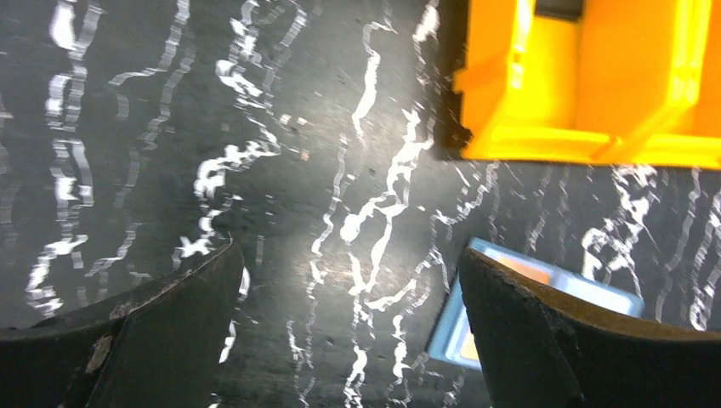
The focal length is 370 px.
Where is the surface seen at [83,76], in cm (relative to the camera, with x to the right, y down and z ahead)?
(-17.4, -8.5, 23.3)

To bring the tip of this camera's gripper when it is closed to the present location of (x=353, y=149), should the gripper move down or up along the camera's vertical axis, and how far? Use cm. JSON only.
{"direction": "up", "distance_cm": 6.1}

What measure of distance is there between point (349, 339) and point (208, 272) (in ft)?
0.65

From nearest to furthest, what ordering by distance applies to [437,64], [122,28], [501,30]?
[501,30], [122,28], [437,64]

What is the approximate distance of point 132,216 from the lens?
24.8 centimetres

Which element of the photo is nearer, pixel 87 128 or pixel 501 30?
pixel 501 30

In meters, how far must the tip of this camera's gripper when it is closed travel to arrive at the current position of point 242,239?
0.14

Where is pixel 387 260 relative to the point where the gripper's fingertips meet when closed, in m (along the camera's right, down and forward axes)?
(0.028, 0.023, 0.137)

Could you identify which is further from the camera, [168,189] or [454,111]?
[454,111]

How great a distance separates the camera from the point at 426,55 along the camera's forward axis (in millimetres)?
274

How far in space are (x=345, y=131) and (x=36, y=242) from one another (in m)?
0.22

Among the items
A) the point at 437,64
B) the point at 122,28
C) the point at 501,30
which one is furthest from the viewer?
the point at 437,64

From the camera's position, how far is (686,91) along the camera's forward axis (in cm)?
22.3

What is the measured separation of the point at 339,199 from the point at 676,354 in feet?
0.77

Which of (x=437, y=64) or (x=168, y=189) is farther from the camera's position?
(x=437, y=64)

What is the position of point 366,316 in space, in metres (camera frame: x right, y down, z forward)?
(0.010, 0.085, 0.288)

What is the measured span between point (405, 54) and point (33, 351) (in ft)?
0.88

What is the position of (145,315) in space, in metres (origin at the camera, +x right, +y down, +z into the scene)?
(-0.046, 0.024, 0.081)

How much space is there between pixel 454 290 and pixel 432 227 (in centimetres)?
5.5

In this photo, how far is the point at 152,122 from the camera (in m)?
0.24

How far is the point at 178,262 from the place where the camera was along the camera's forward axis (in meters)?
0.26

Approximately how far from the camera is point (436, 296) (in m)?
0.30

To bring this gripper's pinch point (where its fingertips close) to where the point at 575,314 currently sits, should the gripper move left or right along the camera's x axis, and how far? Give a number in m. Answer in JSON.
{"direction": "right", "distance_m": 0.050}

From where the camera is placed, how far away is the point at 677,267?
34.1 cm

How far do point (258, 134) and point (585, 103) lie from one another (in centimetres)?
25.0

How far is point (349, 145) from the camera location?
0.888ft

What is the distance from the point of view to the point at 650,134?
0.25m
